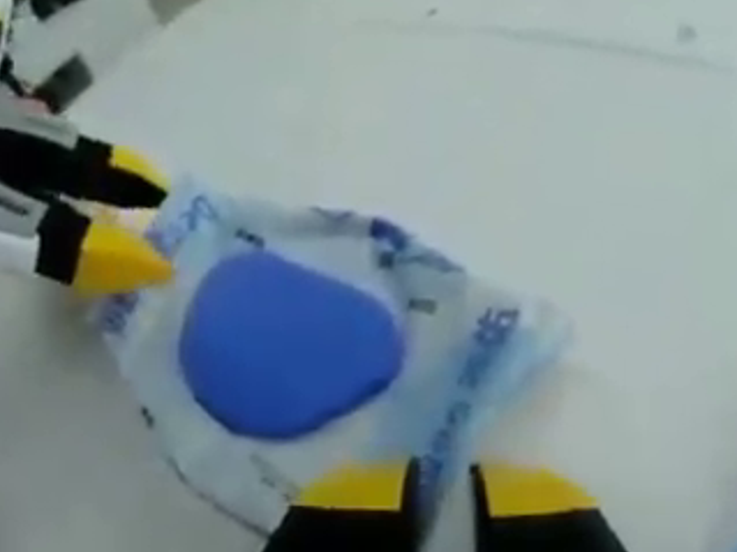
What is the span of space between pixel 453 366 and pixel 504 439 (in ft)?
0.101

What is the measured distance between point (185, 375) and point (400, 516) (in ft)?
0.470

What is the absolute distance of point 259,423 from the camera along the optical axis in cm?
17.2

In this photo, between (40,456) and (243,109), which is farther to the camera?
(243,109)

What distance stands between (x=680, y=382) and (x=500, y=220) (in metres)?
0.103

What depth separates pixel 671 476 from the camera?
0.121m

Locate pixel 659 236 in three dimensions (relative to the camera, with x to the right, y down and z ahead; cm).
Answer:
(11.6, -1.5, 17.2)

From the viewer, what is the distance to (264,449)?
0.169 metres

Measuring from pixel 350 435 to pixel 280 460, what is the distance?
27mm

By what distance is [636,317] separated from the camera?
6.18 inches

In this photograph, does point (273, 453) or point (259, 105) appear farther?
point (259, 105)

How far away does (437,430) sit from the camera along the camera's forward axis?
5.43 inches

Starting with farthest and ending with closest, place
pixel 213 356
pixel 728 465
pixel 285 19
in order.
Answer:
pixel 285 19
pixel 213 356
pixel 728 465

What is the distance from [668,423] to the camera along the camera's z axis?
0.431 ft

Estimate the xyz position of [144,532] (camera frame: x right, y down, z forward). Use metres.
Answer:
(-0.098, 0.108, 0.172)

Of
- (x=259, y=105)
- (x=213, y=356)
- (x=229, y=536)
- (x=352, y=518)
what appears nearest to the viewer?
(x=352, y=518)

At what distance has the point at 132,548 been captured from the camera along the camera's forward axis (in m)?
0.169

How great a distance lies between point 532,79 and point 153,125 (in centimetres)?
32.9

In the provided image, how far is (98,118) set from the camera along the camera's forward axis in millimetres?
493

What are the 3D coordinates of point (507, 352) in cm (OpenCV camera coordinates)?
(3.9, 2.2, 13.3)

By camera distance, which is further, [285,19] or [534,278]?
[285,19]

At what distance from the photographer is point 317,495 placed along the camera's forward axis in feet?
0.313
